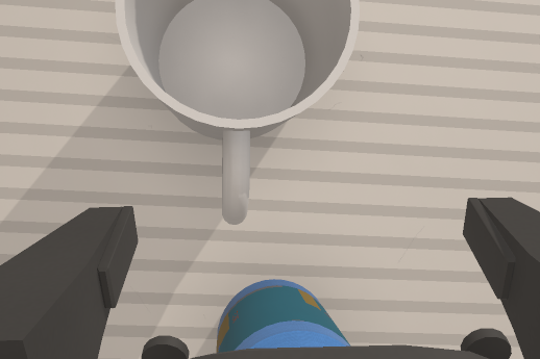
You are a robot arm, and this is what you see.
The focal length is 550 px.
remaining stroke from the fingertips to the mug = 0.193 m
pixel (238, 88) forward separation from the jaw tips along the tool axis = 0.175 m
side shift to align with the mug = Left: 0.022 m
